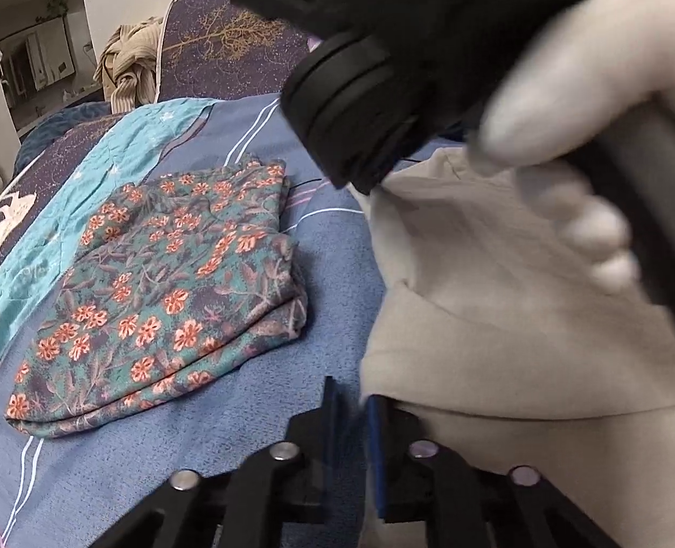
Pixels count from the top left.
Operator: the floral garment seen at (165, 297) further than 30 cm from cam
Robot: No
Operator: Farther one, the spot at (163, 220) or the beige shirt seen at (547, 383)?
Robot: The spot at (163, 220) is the more distant one.
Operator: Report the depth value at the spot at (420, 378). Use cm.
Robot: I'd estimate 10.4 cm.
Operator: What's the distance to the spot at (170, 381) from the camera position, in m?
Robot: That's 0.141 m.
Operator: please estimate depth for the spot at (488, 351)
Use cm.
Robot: About 11.1 cm.
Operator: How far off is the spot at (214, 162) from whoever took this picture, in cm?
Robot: The spot at (214, 162) sits about 37.4 cm away.
